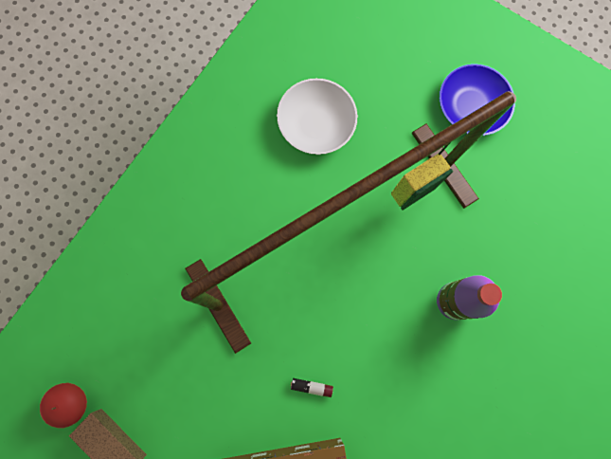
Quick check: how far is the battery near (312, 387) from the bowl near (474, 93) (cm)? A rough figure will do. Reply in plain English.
Between the battery near (312, 387) and the bowl near (474, 93), the distance is 58 centimeters.
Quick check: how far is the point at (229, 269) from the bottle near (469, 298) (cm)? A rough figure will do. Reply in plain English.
Between the point at (229, 269) and the bottle near (469, 298), the distance is 36 centimeters.
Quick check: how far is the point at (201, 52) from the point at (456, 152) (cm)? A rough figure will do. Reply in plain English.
Between the point at (201, 52) and the point at (456, 152), the distance is 123 centimeters.
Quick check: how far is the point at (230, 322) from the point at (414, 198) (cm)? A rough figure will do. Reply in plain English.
Between the point at (230, 322) and the point at (414, 198), the distance is 35 centimeters.
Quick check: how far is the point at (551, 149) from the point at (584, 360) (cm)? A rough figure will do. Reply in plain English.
Between the point at (551, 149) and the point at (584, 360), the distance is 36 centimeters.
